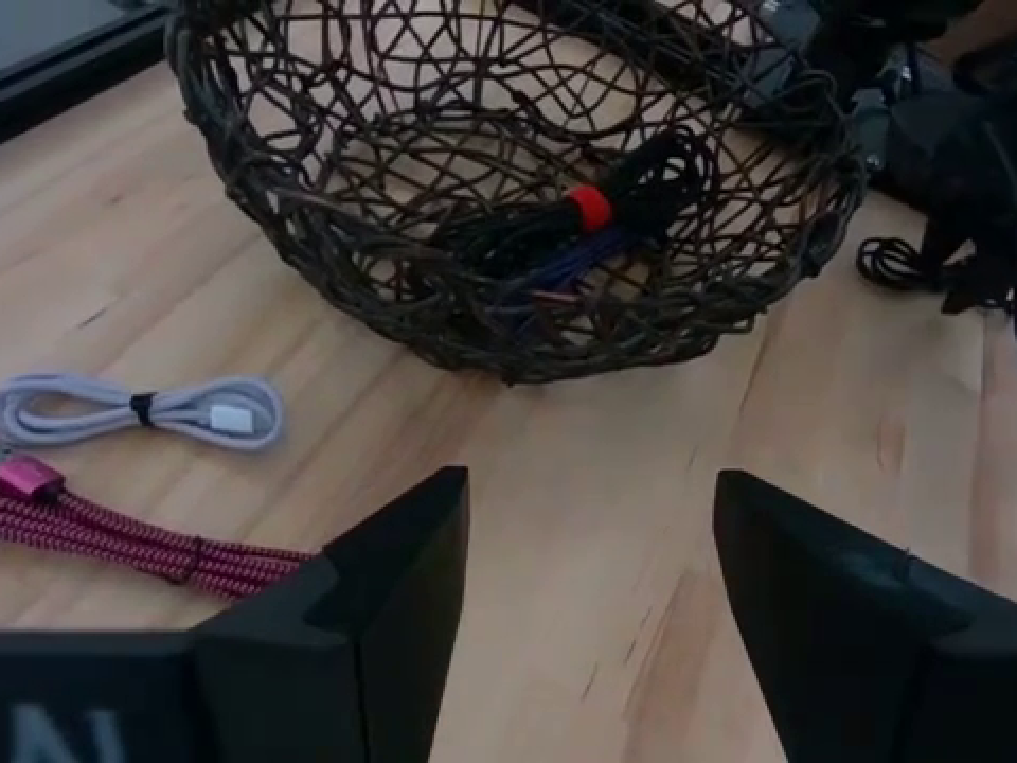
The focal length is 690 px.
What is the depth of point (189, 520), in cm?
25.8
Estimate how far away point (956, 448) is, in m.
0.390
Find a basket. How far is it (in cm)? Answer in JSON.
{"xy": [412, 119], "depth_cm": 42.9}
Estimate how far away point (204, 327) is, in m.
0.307
